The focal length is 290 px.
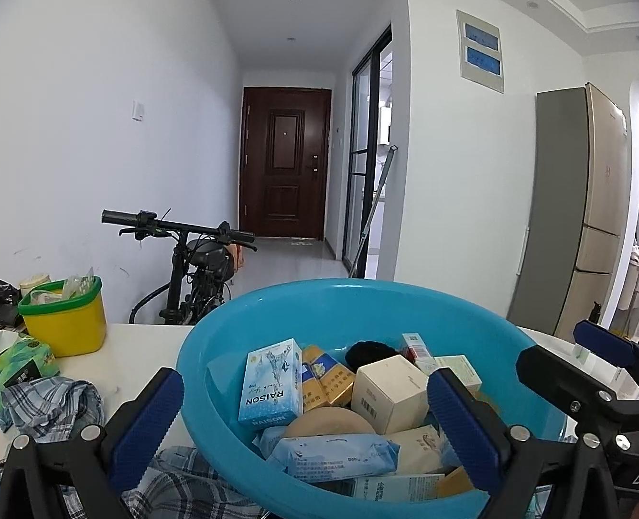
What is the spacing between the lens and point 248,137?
142.27 inches

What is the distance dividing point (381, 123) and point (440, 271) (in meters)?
1.45

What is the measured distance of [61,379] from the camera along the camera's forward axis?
214 millimetres

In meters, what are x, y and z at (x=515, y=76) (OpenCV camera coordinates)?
(1.218, -1.162, 1.248)

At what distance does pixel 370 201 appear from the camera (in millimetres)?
2432

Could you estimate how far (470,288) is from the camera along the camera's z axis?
5.309 ft

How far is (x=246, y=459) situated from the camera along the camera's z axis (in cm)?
12.2

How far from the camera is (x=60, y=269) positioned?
596 millimetres

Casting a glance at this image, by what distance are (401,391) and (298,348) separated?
116mm

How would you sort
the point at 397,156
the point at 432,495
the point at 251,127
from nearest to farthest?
the point at 432,495 → the point at 397,156 → the point at 251,127

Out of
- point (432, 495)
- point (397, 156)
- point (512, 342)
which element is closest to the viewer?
point (432, 495)

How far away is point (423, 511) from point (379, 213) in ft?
7.75

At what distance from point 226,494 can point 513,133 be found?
1.97 metres

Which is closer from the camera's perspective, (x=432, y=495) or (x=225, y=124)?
(x=432, y=495)

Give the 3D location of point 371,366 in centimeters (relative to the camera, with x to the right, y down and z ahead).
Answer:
(5.1, 10.4, 27.1)

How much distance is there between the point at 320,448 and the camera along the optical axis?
6.04 inches

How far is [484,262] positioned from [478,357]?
1.52 metres

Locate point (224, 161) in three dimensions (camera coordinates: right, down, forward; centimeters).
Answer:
(-95.4, -102.2, 278.8)

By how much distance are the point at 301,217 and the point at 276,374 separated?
3.81 metres

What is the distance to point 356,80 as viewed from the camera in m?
2.67

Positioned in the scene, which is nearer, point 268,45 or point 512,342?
point 512,342

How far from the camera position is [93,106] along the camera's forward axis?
64.6 centimetres

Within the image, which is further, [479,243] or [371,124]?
[371,124]
